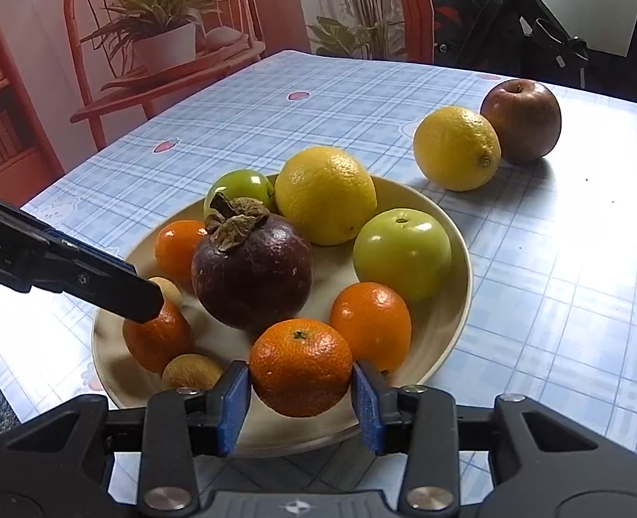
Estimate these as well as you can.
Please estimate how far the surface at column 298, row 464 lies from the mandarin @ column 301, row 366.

about 66 millimeters

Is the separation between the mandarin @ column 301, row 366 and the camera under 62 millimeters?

no

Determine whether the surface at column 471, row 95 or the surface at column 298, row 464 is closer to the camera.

the surface at column 298, row 464

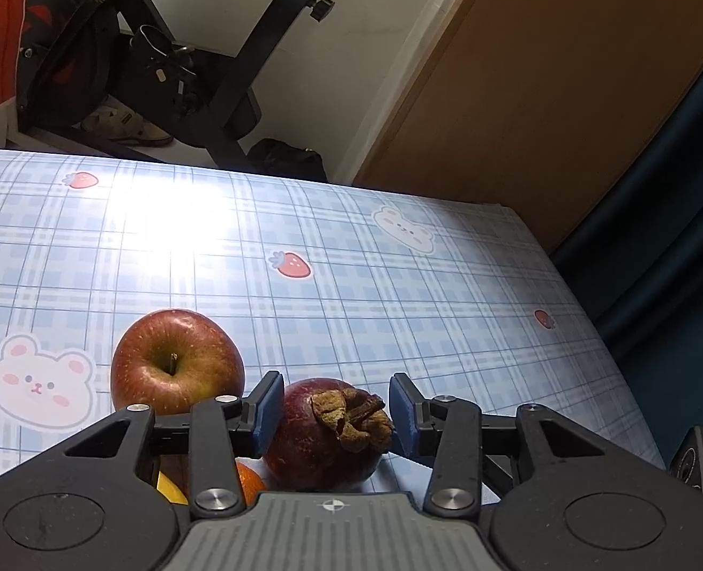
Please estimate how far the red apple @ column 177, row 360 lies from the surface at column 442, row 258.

about 275 millimeters

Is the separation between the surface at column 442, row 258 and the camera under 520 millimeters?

yes

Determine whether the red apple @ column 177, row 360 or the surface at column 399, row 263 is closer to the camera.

the red apple @ column 177, row 360

